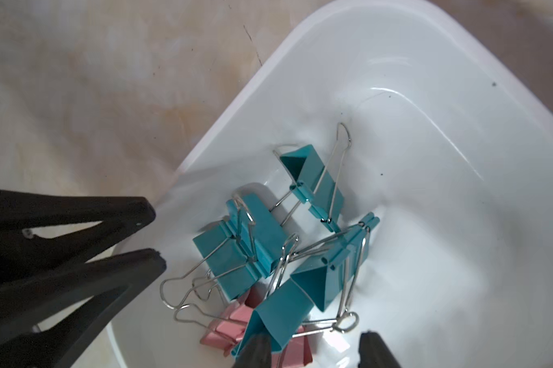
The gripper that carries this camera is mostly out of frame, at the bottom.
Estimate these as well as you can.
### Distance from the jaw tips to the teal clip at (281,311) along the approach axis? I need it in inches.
2.0

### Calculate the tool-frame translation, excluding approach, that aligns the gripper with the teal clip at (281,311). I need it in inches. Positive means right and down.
[-0.7, 1.3]

